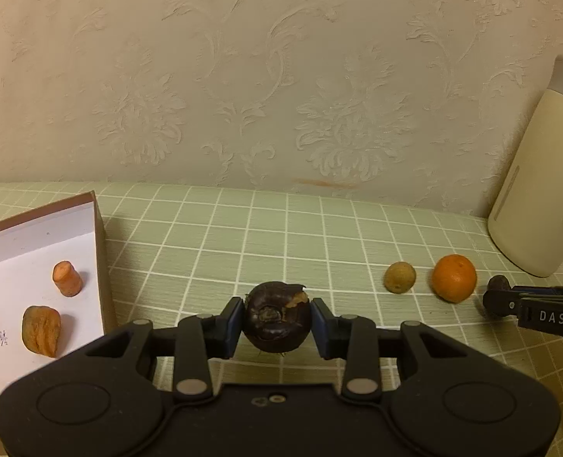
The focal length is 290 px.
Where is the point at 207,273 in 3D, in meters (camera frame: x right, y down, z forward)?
(-0.060, 0.036, 0.227)

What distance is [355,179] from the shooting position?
349 mm

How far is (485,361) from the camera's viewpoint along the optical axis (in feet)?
0.196

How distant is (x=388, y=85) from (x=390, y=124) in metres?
0.047

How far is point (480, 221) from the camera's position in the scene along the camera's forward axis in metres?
0.338

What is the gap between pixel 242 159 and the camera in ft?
1.106

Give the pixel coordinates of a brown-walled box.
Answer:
(101, 244)

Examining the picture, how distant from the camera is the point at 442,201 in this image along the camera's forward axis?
14.13 inches

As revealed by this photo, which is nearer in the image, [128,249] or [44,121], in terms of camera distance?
[128,249]

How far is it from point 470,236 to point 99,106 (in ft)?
1.619

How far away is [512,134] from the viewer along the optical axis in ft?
0.947

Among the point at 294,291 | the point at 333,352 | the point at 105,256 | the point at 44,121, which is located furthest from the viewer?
the point at 44,121

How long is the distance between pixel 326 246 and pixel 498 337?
18.7cm

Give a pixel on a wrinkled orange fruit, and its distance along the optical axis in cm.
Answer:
[40, 330], 13.0 cm

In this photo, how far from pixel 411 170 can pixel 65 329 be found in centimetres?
39.9

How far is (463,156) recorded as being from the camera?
12.56 inches

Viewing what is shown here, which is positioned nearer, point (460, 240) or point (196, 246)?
point (196, 246)

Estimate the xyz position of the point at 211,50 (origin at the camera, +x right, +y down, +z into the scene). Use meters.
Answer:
(-0.074, -0.192, 0.261)

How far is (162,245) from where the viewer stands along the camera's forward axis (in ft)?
0.811
